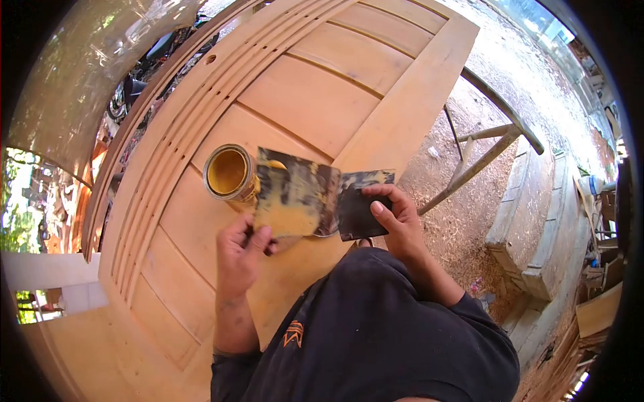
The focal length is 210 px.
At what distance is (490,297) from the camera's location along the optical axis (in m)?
1.152

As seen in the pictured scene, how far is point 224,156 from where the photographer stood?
0.399 metres

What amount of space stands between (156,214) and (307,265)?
0.486 m

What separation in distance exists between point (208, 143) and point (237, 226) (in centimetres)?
37.4

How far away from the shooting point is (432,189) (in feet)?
4.189

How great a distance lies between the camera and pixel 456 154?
1297 millimetres

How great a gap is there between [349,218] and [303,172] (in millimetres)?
99

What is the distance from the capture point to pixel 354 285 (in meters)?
0.311

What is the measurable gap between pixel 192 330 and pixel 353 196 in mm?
587

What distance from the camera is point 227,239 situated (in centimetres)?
23.2

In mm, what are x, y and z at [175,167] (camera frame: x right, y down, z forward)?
(-414, -122, 494)

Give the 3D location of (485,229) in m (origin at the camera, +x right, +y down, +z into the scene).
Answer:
(1.313, 0.161, 1.199)

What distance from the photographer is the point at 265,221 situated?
250 millimetres

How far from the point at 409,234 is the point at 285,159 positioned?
0.187 m

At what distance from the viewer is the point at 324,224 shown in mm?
263

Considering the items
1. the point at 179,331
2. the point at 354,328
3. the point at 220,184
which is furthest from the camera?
the point at 179,331

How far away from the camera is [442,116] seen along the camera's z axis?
1.313m

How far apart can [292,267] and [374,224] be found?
0.224 meters

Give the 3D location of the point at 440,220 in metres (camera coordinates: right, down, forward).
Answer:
(0.866, 0.079, 1.258)

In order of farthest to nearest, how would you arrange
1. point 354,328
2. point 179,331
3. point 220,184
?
point 179,331, point 220,184, point 354,328

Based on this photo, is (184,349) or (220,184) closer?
(220,184)

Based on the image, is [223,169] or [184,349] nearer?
[223,169]
